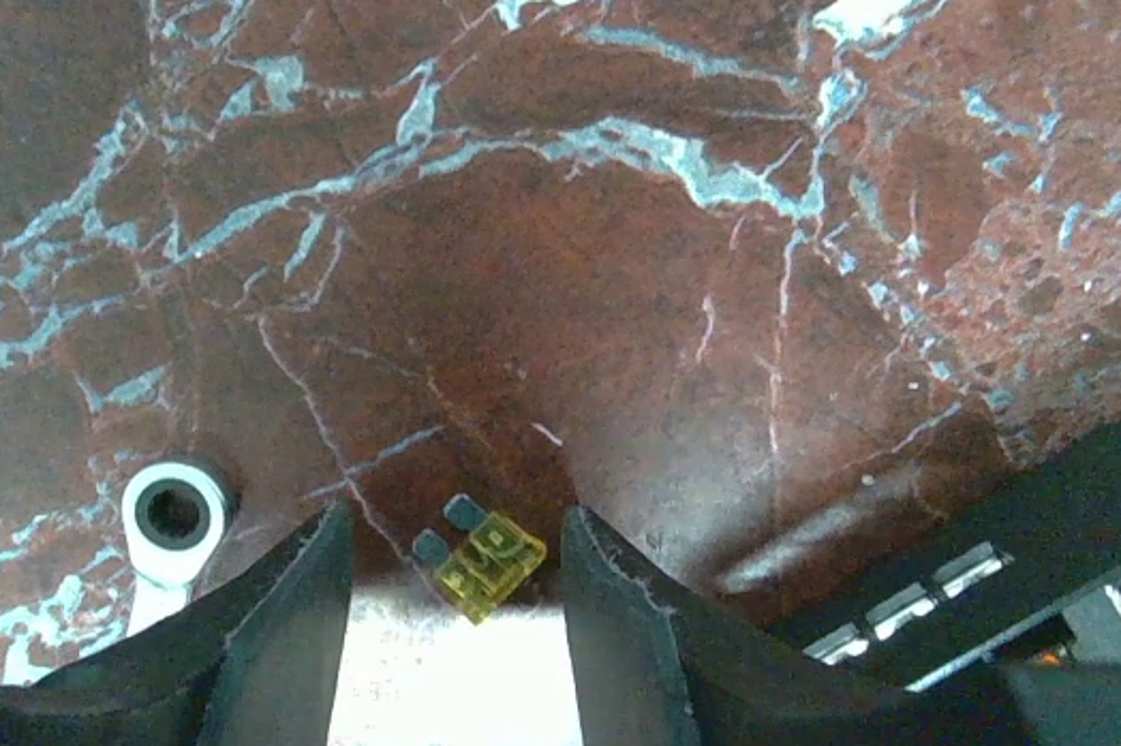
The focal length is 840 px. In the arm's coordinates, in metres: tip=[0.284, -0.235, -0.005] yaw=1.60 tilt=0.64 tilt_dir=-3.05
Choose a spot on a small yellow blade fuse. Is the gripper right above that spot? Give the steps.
Small yellow blade fuse: at (501, 554)
Going straight down, the gripper lands at: (424, 514)
Error right in the picture ≈ 0.014 m
Error up in the picture ≈ -0.006 m
Picture right, in the arm's axes = (cos(yaw), sin(yaw)) = (cos(1.60), sin(1.60)) = (-0.029, 1.000)
Picture up, in the arm's axes = (-sin(yaw), cos(yaw)) = (-1.000, -0.029)
Move = error right × picture right + error up × picture up = 0.014 × (-0.029, 1.000) + (-0.006) × (-1.000, -0.029) = (0.006, 0.014) m
Target = tip + move = (0.284, -0.235) + (0.006, 0.014) = (0.290, -0.221) m
Length of the move = √(0.006² + 0.014²) = 0.015 m
Lined up (within 0.02 m)? 0.015 < 0.02, so yes
